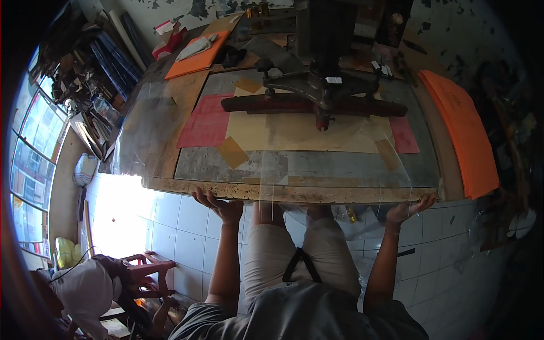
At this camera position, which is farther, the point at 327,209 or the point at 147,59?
the point at 147,59

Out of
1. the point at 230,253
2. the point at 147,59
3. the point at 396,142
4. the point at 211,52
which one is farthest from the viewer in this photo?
the point at 147,59

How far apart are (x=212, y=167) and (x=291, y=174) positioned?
0.628 feet

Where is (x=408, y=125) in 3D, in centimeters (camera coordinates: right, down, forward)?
(39.7, -13.0, 40.1)

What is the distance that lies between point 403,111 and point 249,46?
0.451 metres

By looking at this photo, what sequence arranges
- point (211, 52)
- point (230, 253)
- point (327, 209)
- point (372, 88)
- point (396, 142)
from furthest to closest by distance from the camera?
point (327, 209) > point (211, 52) > point (230, 253) > point (396, 142) > point (372, 88)

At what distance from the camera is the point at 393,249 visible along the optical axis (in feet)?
1.319

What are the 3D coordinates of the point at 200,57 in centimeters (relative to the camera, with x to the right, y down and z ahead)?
(-32.1, -46.6, 57.3)

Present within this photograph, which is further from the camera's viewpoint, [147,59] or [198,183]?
[147,59]

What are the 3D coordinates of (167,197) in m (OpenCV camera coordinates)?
(-1.004, 0.267, 1.360)

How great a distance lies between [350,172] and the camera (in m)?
0.370

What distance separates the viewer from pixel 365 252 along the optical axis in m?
1.049

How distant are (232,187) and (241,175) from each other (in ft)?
0.113

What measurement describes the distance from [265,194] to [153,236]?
1490 mm

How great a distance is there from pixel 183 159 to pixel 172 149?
0.068m

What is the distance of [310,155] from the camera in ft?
1.291

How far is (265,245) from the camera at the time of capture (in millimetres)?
545

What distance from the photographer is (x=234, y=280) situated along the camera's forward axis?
1.372 feet

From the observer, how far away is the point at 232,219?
0.470 m

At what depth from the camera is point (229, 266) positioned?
1.411 ft

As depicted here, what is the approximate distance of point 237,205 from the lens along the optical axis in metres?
0.472

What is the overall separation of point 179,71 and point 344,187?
736mm
